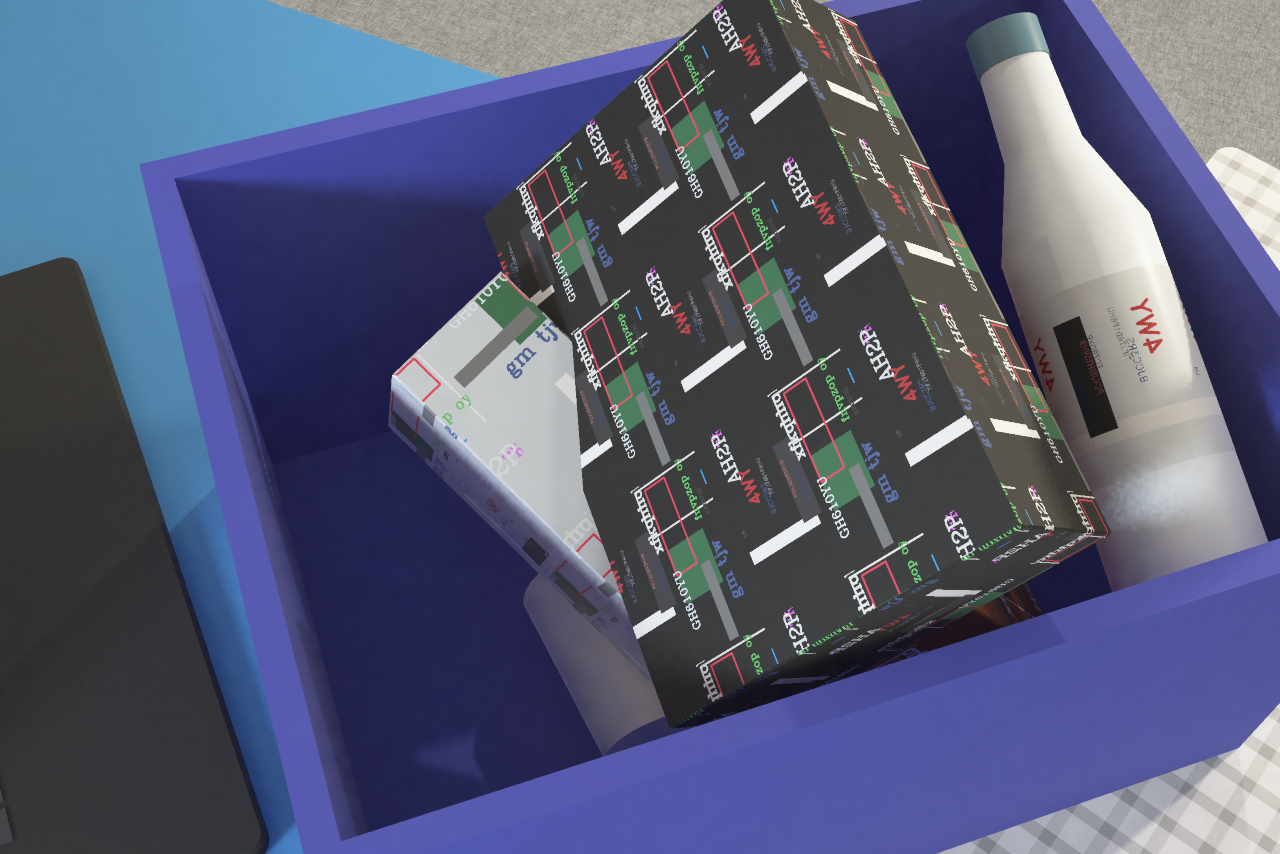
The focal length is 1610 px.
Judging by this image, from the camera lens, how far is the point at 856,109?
21.90 inches

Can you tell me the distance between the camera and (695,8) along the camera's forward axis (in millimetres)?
2325

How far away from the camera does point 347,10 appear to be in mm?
2310

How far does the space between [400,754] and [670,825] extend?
0.717 ft

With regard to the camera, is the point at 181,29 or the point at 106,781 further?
the point at 181,29

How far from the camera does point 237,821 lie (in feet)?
2.31

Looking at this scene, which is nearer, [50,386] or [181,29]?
[50,386]

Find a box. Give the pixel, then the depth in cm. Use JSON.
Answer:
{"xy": [784, 367], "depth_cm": 53.4}

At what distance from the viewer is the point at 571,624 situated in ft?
2.29

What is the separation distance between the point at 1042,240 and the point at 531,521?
0.22 metres

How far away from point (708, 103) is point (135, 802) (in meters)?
0.40

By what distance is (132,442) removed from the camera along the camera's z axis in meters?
0.81

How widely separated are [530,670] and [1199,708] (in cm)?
29.6

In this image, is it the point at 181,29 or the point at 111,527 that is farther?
the point at 181,29

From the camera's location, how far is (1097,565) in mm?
788

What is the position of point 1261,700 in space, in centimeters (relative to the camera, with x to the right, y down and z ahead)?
(26.3, 11.6, 68.2)

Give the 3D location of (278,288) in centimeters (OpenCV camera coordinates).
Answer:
(-15.7, -6.0, 70.1)

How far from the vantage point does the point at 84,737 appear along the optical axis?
0.72 metres
